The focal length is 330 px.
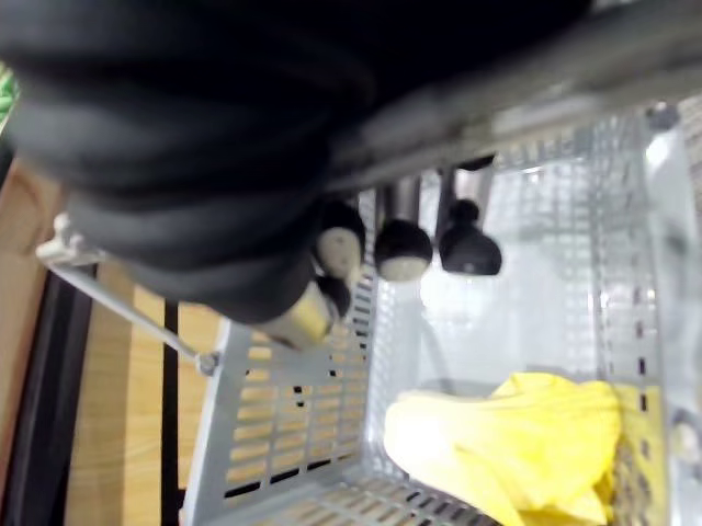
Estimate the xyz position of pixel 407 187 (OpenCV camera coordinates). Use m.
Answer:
(0.022, -0.030, 0.111)

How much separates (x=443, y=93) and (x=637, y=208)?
0.434 feet

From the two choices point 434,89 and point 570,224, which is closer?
point 434,89

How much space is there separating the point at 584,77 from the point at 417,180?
6.6cm

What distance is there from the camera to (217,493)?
0.727ft

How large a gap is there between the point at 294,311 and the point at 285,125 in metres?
0.047

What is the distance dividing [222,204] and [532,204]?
333 mm

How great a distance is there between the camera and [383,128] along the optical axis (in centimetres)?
5.9

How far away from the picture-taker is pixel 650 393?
0.126 metres

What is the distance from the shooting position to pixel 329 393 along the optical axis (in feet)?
1.023

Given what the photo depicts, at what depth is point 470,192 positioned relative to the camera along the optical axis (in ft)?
0.391

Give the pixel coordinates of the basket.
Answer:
(296, 439)

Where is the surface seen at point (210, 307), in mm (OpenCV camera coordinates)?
(-28, 7, 71)

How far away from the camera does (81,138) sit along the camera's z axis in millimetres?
44

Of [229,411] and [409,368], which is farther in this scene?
[409,368]

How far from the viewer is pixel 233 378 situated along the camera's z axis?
0.231m

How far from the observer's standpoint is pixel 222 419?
0.738 feet

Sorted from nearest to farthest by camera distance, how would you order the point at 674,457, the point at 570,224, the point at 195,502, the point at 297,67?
the point at 297,67, the point at 674,457, the point at 195,502, the point at 570,224
